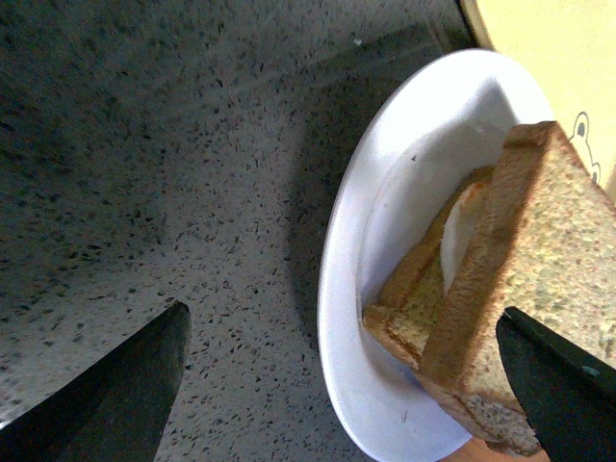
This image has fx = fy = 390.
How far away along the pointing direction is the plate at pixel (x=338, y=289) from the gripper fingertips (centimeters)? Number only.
3.5
